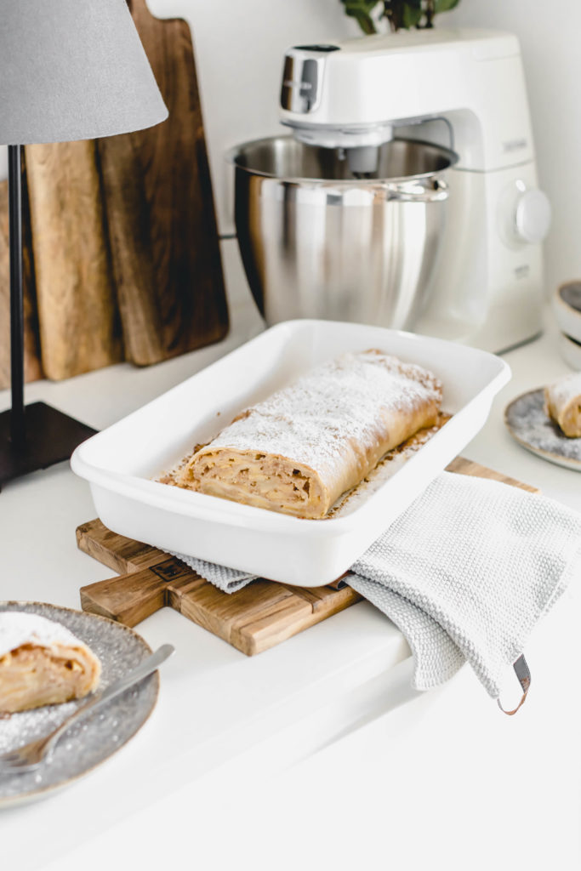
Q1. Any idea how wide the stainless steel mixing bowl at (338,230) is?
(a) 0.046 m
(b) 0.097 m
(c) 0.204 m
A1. c

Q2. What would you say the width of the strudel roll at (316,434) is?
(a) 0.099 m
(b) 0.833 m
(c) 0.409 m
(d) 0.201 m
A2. a

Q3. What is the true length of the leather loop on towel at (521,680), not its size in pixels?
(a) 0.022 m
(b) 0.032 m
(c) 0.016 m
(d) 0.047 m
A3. d

